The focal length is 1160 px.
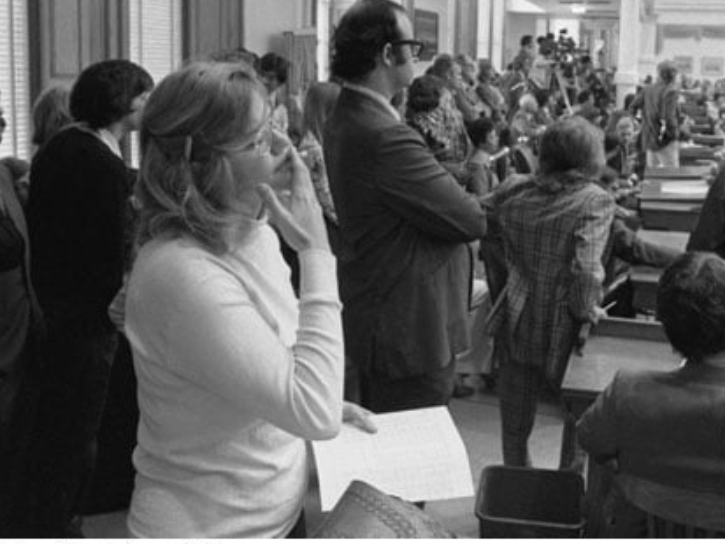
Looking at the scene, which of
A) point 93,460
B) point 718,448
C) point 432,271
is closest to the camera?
point 718,448

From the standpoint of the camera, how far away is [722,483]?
1.76 m

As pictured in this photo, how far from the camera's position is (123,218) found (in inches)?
101

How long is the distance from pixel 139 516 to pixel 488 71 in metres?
10.4

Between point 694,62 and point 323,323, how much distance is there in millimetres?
24777

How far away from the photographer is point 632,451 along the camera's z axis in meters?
1.82

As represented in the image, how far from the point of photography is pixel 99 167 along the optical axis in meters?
2.54

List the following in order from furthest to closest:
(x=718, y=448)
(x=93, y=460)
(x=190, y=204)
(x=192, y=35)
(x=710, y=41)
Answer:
(x=710, y=41)
(x=192, y=35)
(x=93, y=460)
(x=718, y=448)
(x=190, y=204)

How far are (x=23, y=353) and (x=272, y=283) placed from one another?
50.0 inches

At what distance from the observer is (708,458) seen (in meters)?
1.75

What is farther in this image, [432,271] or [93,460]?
[93,460]

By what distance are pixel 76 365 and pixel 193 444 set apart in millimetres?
1343

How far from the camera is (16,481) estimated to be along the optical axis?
2.67m

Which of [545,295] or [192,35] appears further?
[192,35]

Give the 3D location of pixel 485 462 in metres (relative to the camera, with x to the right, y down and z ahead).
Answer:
(0.40, 0.62, 3.74)

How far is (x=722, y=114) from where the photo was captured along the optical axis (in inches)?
567

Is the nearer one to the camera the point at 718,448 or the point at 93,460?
the point at 718,448

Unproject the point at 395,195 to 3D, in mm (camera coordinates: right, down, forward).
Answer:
(64, -147, 2231)

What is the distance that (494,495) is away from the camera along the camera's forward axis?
7.94 feet

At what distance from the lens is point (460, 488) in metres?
1.49

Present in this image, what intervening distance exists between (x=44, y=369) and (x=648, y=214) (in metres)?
2.77

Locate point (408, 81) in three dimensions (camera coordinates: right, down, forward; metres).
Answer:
(0.09, -0.39, 2.37)

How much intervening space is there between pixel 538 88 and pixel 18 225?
829cm
